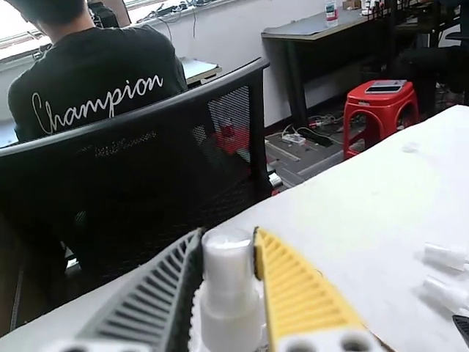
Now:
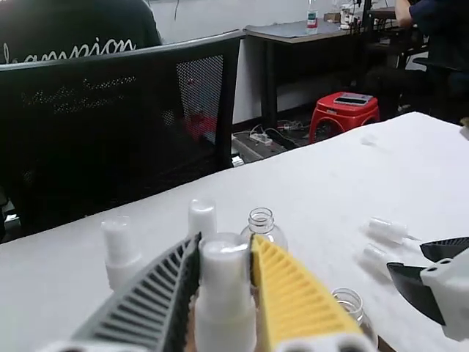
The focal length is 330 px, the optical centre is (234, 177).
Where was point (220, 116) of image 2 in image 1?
[251, 139]
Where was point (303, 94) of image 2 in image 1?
[331, 85]
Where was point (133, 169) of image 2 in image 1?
[176, 203]
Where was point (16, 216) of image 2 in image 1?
[76, 261]
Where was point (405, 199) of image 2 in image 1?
[460, 214]
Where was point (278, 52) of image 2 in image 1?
[300, 49]
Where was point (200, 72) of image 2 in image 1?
[227, 102]
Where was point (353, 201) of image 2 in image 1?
[404, 223]
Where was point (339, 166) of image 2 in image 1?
[383, 183]
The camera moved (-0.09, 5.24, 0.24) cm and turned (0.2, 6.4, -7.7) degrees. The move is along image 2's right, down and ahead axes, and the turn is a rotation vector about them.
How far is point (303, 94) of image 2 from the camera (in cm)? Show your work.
Match in image 1: (331, 85)
Lens distortion: small
Corrected for the turn = (331, 85) rotated by (-0.2, -6.4, 7.7) degrees = (303, 100)
Shift in y = 100 - 94 = 6 px, too small to triangulate
Depth by eye ≈ 241.7 cm
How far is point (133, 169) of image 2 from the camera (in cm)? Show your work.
Match in image 1: (176, 203)
Lens distortion: small
Corrected for the turn = (176, 203) rotated by (-0.2, -6.4, 7.7) degrees = (134, 194)
Shift in y = 194 - 169 = 25 px
Pixels from centre = 194 - 177 = 17 px
Depth = (focal length × move down - pixels from centre × move ahead) / shift = (330 × 5.24 - 17 × 0.24) / 25 = (1729.2 - 4.08) / 25 = 1725.12 / 25 = 69.0 cm
